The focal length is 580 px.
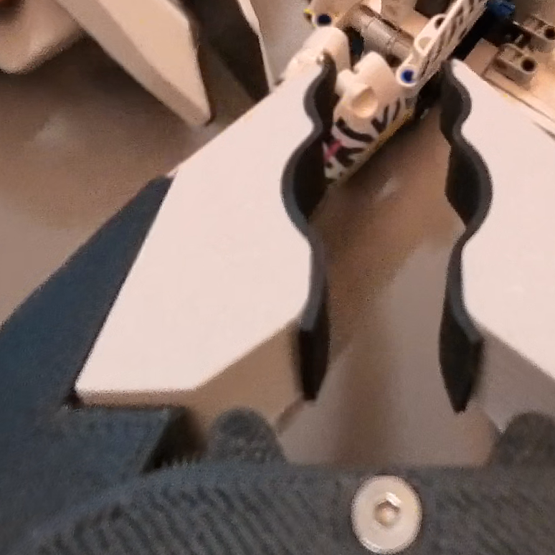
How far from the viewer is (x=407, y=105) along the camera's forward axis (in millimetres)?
167

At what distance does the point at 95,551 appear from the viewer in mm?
59

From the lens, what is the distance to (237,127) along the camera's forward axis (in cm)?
10.5

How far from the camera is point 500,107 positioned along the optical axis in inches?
3.97

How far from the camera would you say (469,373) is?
0.08 m

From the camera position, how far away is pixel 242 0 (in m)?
0.17
